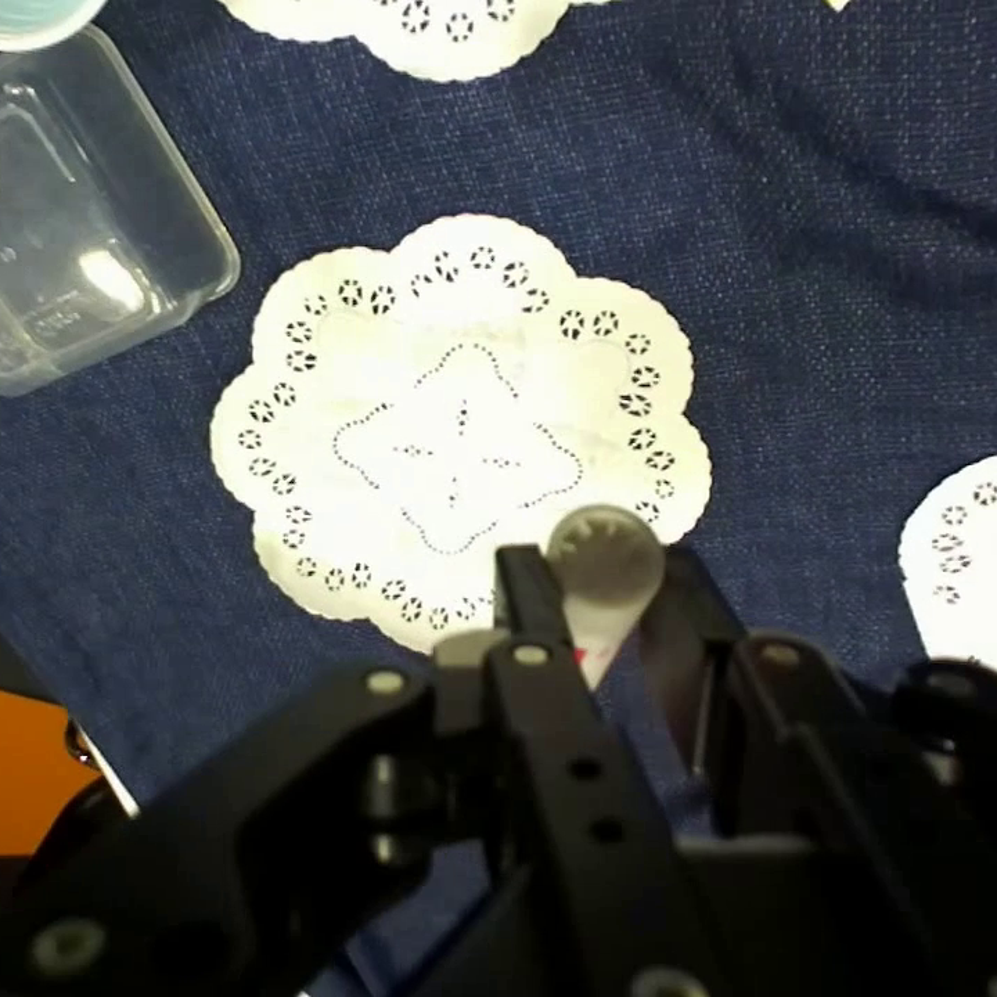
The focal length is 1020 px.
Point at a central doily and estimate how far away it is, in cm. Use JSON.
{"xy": [442, 416], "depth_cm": 50.0}
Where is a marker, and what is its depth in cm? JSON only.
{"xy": [607, 557], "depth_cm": 16.1}
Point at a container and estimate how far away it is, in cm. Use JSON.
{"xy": [42, 213], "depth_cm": 41.9}
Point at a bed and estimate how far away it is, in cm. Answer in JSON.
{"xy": [870, 320], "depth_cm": 43.7}
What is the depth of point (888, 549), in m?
0.503
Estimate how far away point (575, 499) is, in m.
0.513
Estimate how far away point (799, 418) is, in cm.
46.9
